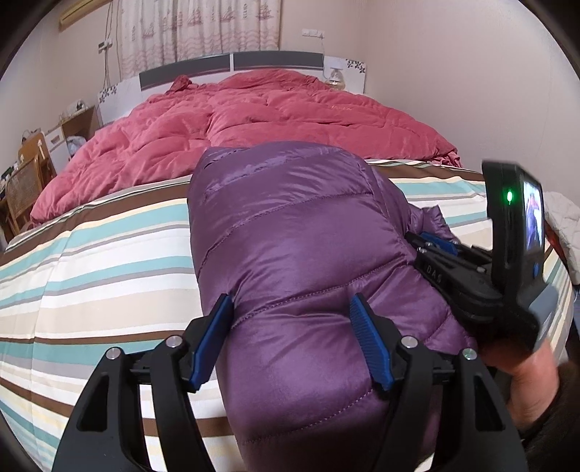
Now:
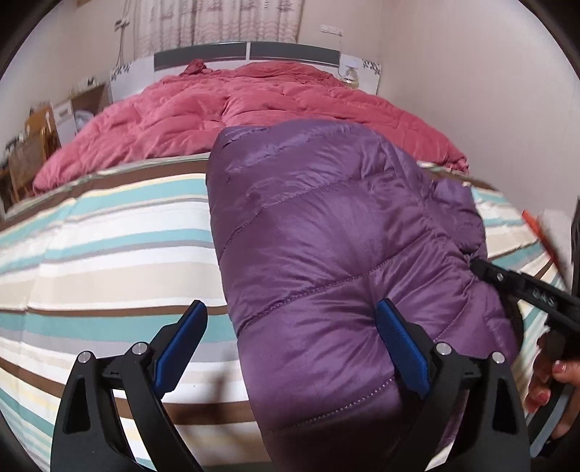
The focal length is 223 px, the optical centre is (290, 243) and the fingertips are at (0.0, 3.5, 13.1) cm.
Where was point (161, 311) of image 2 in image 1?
[149, 337]
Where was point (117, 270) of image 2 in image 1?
[112, 300]
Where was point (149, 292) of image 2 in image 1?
[139, 319]
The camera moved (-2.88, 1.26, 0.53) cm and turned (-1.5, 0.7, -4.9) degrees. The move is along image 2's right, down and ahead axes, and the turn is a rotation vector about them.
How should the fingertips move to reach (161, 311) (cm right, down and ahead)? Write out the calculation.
In image 1: (149, 337)
Lens distortion: too large to triangulate
Estimated depth ≈ 16.0 cm
Right of the camera ≈ -10.9 cm
Down from the camera ≈ 5.7 cm
Offset = (right, down, depth) − fingertips = (-10.9, 5.7, 16.0) − (0.0, 3.5, 13.1) = (-10.9, 2.2, 2.9) cm
Would the fingertips close on that exact spot? no
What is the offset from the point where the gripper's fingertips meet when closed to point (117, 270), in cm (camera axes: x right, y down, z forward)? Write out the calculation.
In image 1: (112, 300)
Lens distortion: too large to triangulate
Estimated depth ≈ 17.6 cm
Right of the camera ≈ -17.6 cm
Down from the camera ≈ 2.7 cm
Offset = (right, down, depth) − fingertips = (-17.6, 2.7, 17.6) − (0.0, 3.5, 13.1) = (-17.6, -0.8, 4.5) cm
Would the fingertips close on that exact spot? no
